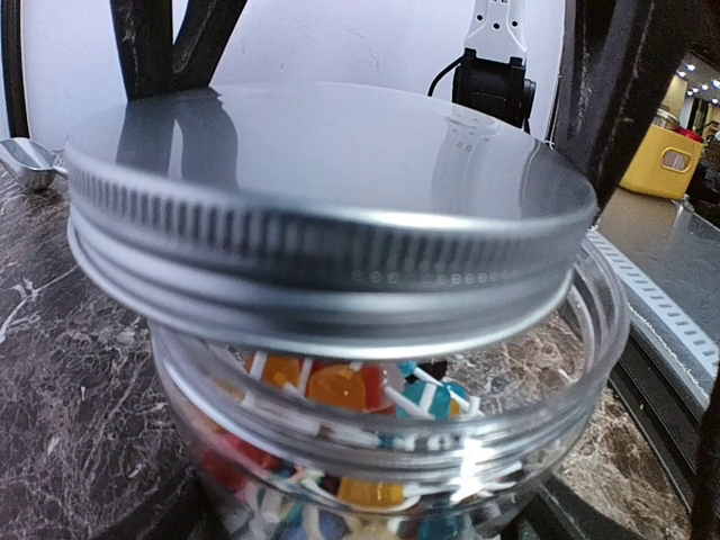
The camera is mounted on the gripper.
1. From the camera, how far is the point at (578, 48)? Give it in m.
0.062
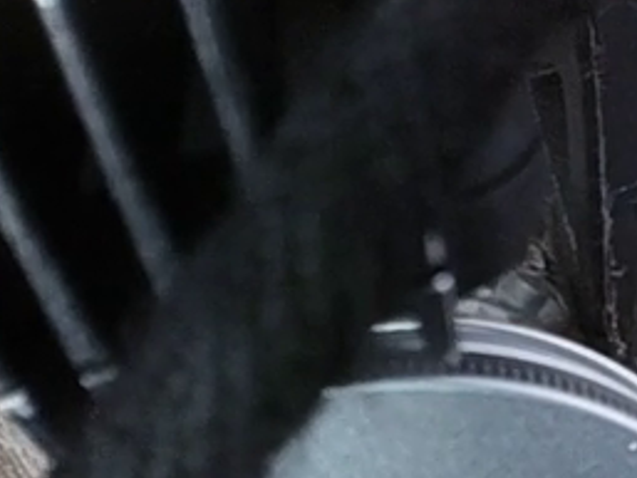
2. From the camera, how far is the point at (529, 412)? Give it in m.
0.073
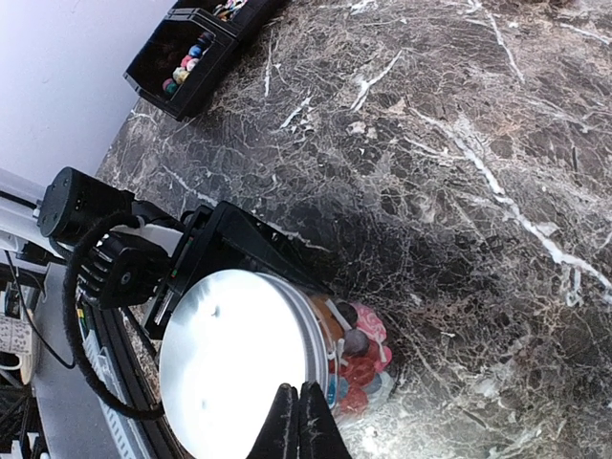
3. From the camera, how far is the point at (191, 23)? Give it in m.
0.340
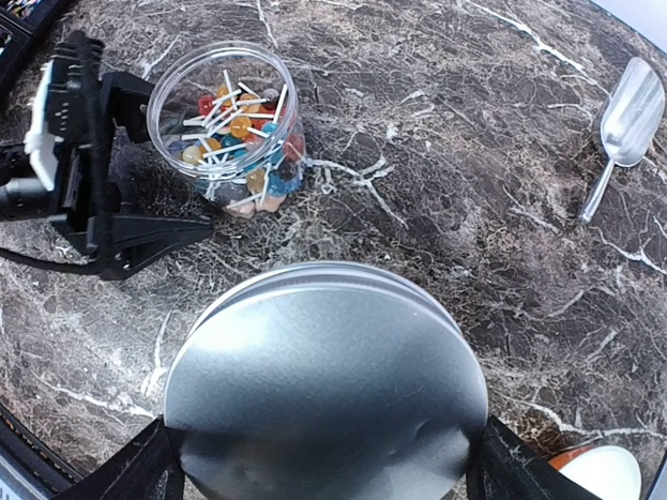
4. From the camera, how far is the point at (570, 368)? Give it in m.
0.245
